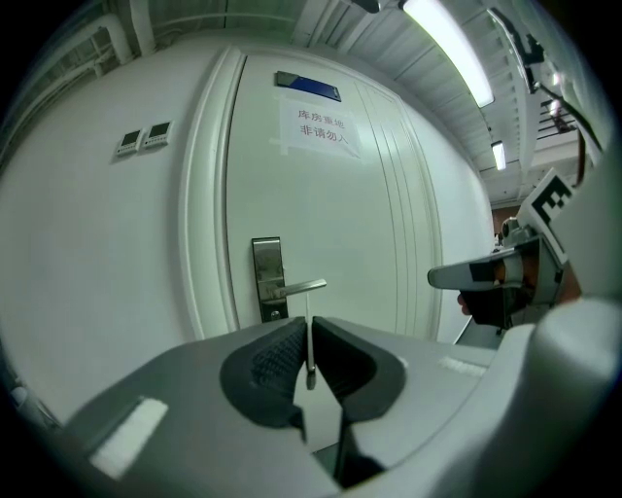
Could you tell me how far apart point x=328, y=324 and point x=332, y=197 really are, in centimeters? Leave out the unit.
38.7
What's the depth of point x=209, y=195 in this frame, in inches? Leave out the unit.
11.4
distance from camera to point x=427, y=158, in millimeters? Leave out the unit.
678
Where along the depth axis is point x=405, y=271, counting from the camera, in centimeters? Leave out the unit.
53.8
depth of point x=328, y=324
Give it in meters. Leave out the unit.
0.091
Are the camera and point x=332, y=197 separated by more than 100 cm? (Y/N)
N.
